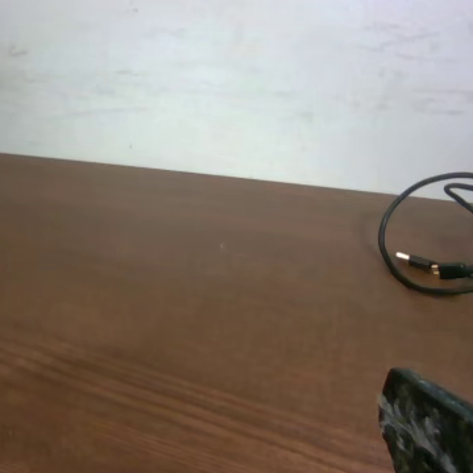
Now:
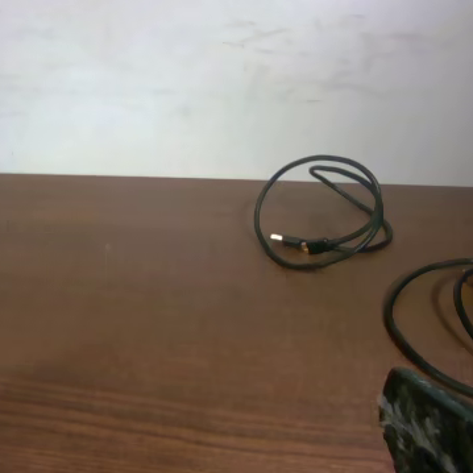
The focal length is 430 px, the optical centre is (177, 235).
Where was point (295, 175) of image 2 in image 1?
[429, 192]
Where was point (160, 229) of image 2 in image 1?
[274, 234]
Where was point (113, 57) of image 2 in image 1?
[242, 58]
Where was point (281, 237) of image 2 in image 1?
[408, 257]
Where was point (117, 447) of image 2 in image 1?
[233, 447]
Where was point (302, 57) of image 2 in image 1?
[449, 64]
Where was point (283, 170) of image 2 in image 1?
[418, 186]
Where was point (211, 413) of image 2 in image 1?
[331, 430]
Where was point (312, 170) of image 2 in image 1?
[448, 188]
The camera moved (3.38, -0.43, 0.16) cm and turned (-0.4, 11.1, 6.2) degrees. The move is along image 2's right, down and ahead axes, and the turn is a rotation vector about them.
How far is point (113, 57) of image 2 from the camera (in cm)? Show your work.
In image 1: (242, 58)
Lens distortion: small
Corrected for the turn = (242, 58) rotated by (0.4, -11.1, -6.2) degrees = (139, 54)
Parallax in x = 139 - 113 = 26 px
Pixels from centre = 139 - 177 = -38 px
Depth = (focal length * move right - pixels from centre * move ahead) / parallax = (430 * 3.38 - (-38) * 0.16) / 26 = (1453.4 - (-6.08)) / 26 = 1459.48 / 26 = 56.1 cm
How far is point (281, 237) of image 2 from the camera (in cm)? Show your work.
In image 1: (408, 257)
Lens distortion: small
Corrected for the turn = (408, 257) rotated by (0.4, -11.1, -6.2) degrees = (311, 234)
Parallax in x = 311 - 281 = 30 px
Pixels from centre = 311 - 177 = 134 px
Depth = (focal length * move right - pixels from centre * move ahead) / parallax = (430 * 3.38 - 134 * 0.16) / 30 = (1453.4 - 21.44) / 30 = 1431.96 / 30 = 47.7 cm
